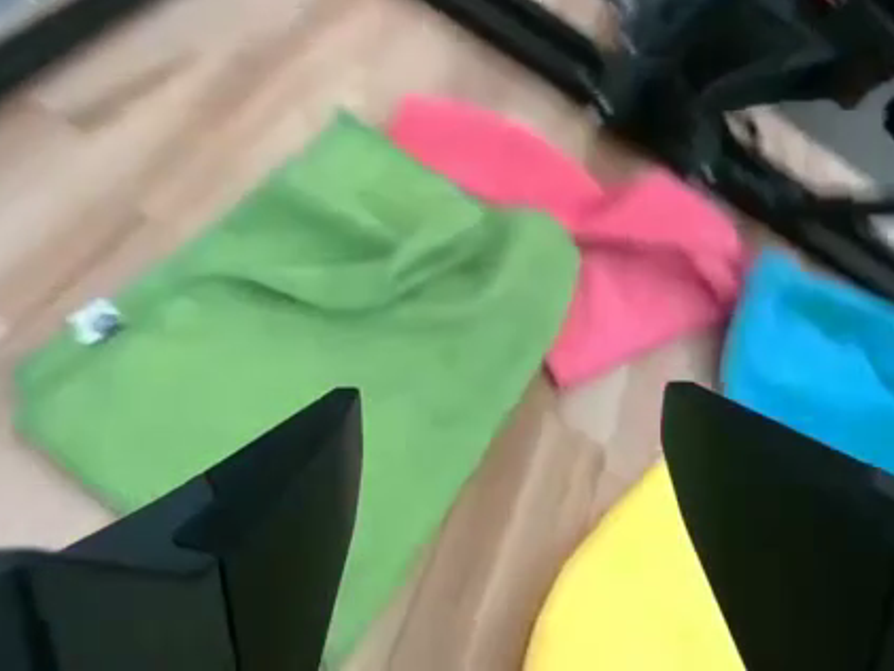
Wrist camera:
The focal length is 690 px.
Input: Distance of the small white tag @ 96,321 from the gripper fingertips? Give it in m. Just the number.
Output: 0.285
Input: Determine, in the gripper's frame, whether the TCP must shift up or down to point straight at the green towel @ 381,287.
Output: down
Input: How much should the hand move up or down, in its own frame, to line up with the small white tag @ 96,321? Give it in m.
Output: down: 0.069
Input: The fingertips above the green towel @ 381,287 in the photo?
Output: no
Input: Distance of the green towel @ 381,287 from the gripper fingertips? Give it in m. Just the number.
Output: 0.305
